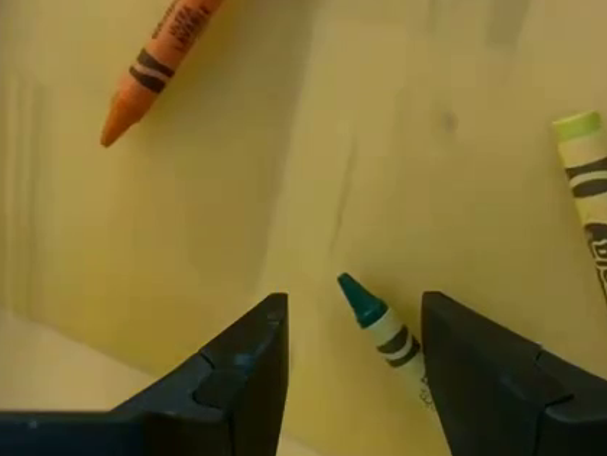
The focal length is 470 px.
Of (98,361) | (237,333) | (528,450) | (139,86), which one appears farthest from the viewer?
(98,361)

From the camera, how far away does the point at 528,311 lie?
0.326 ft

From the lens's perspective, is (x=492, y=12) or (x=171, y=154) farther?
(x=171, y=154)

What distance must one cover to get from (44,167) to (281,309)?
0.073m

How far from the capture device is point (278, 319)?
0.296ft

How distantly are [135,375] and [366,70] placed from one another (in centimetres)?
9.7

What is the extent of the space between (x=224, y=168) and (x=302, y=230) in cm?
2.3

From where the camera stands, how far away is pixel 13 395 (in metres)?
0.136

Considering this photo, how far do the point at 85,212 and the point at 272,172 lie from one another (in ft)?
0.165

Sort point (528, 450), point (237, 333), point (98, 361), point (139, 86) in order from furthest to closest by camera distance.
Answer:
point (98, 361), point (139, 86), point (237, 333), point (528, 450)

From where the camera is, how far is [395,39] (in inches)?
3.79

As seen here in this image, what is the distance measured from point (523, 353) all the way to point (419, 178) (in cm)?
4.2

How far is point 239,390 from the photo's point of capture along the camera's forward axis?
63 mm

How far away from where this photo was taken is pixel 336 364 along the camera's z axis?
0.367 ft

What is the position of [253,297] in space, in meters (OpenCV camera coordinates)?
(-0.012, 0.017, 0.113)

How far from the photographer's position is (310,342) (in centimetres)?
11.2

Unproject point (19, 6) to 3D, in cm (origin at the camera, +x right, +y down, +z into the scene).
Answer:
(-6.8, -5.3, 11.4)

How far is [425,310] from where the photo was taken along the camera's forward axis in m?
0.100

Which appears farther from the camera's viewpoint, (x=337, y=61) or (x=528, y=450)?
(x=337, y=61)

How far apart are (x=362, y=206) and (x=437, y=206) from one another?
16mm

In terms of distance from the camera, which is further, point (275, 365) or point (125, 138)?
point (125, 138)

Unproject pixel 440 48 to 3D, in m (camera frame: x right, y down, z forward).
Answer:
(0.028, -0.036, 0.095)

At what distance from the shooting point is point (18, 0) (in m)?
0.113
